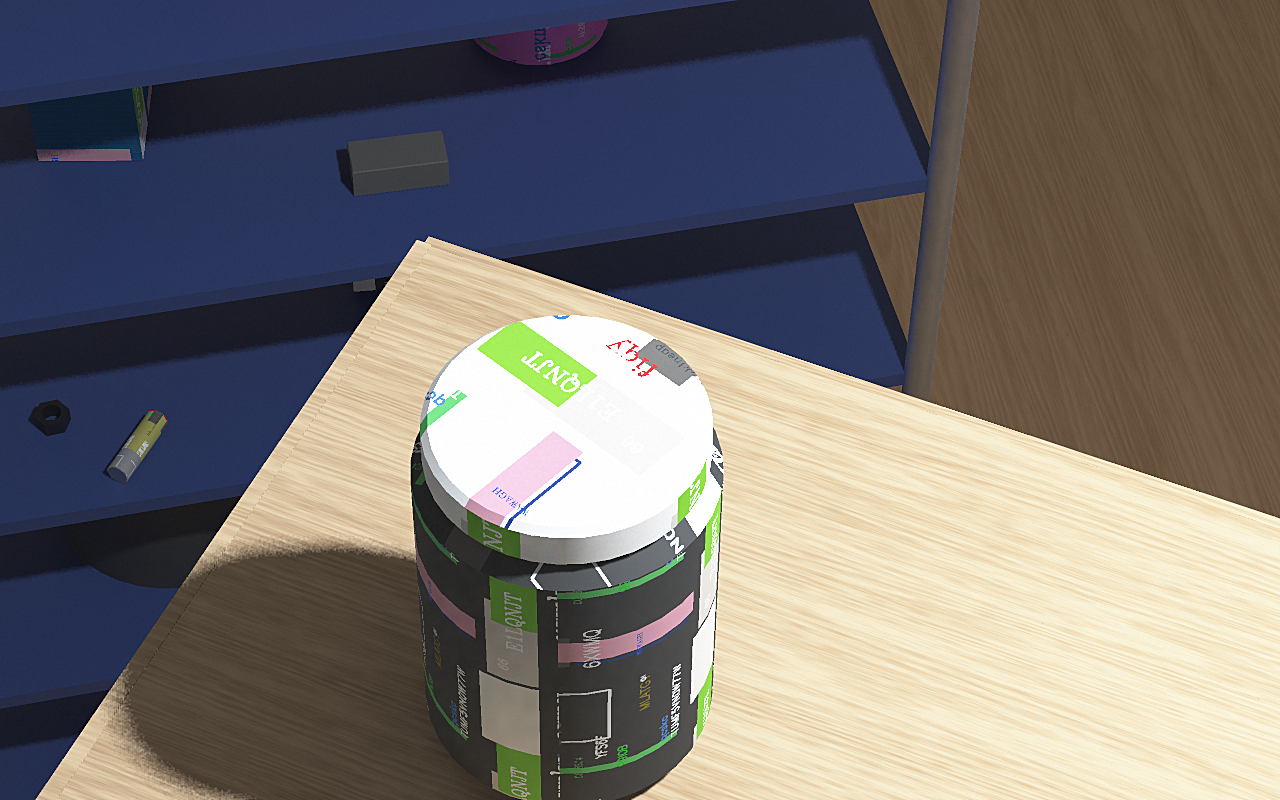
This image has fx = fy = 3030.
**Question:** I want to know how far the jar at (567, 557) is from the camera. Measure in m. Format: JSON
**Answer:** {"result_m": 0.79}

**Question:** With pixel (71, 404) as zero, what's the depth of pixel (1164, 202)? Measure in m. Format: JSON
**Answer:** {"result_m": 0.63}

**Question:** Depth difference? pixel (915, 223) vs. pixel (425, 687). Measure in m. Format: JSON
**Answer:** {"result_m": 1.61}

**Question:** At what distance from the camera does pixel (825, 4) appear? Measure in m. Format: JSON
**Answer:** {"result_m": 1.88}

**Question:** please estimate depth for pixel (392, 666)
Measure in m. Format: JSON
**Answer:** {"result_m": 0.91}

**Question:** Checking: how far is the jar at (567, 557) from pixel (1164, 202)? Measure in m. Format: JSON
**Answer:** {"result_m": 1.80}

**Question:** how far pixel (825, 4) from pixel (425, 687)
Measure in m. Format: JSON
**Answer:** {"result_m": 1.06}

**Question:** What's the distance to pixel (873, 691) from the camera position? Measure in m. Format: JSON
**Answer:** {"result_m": 0.90}

